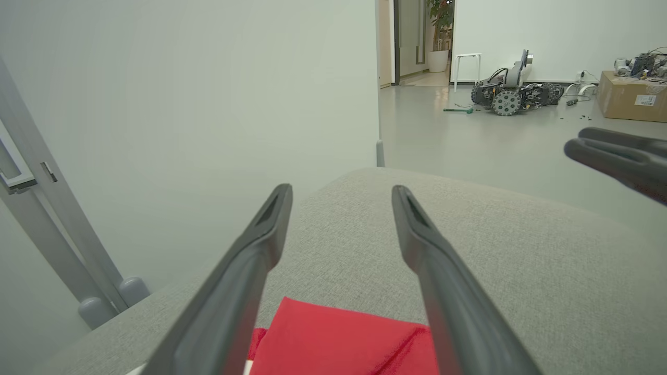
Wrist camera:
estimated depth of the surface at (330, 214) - 41.5 centimeters
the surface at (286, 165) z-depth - 75.8 centimeters
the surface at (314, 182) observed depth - 86.0 centimeters
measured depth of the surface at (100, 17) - 39.5 centimeters
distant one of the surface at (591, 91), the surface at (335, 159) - the surface at (591, 91)
